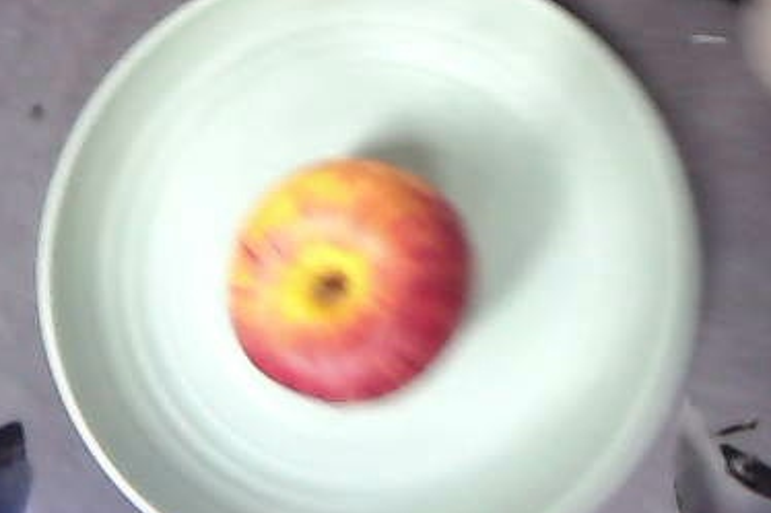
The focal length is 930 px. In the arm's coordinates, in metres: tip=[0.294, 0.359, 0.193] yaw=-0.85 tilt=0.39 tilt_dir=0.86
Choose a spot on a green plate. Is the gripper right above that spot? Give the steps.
Green plate: pixel (161, 130)
Going straight down, the gripper lands at: (383, 374)
Gap right in the image ~ -0.073 m
Gap up in the image ~ 0.072 m
Image right, in the arm's axes = (cos(yaw), sin(yaw)) = (cos(-0.85), sin(-0.85)) = (0.660, -0.751)
Image up, in the arm's axes = (-sin(yaw), cos(yaw)) = (0.751, 0.660)
Move = gap right * image right + gap up * image up = -0.073 * (0.660, -0.751) + 0.072 * (0.751, 0.660) = (0.006, 0.102) m
Target = tip + move = (0.294, 0.359) + (0.006, 0.102) = (0.300, 0.461) m
Length of the move = sqrt(0.006**2 + 0.102**2) = 0.102 m
Lined up (within 0.02 m)? 0.102 >= 0.02, so no
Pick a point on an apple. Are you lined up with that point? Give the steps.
Apple: pixel (349, 281)
Going straight down, the gripper lands at: (383, 374)
Gap right in the image ~ -0.009 m
Gap up in the image ~ 0.025 m
Image right, in the arm's axes = (cos(yaw), sin(yaw)) = (cos(-0.85), sin(-0.85)) = (0.660, -0.751)
Image up, in the arm's axes = (-sin(yaw), cos(yaw)) = (0.751, 0.660)
Move = gap right * image right + gap up * image up = -0.009 * (0.660, -0.751) + 0.025 * (0.751, 0.660) = (0.013, 0.023) m
Target = tip + move = (0.294, 0.359) + (0.013, 0.023) = (0.307, 0.382) m
Length of the move = sqrt(0.013**2 + 0.023**2) = 0.026 m
Lined up (within 0.02 m)? 0.026 >= 0.02, so no
